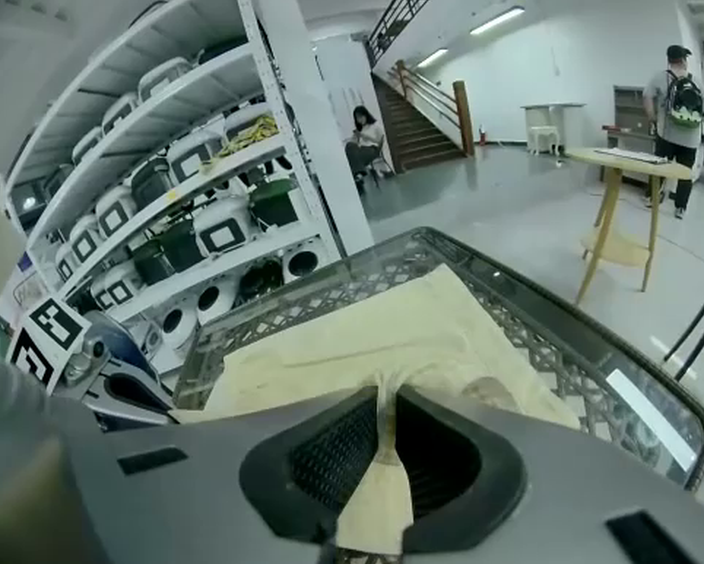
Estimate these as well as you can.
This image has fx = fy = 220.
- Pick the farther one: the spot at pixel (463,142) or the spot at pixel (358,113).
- the spot at pixel (463,142)
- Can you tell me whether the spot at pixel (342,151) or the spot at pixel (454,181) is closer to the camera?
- the spot at pixel (342,151)
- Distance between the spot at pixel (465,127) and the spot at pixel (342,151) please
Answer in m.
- 3.02 metres
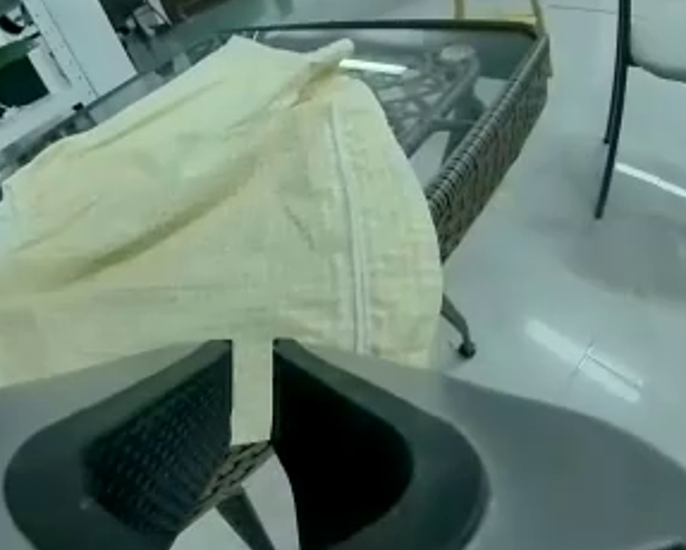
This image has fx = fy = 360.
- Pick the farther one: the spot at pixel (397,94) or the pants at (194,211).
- the spot at pixel (397,94)
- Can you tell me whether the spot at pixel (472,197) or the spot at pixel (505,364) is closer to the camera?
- the spot at pixel (472,197)
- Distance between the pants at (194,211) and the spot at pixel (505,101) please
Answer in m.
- 0.23 metres
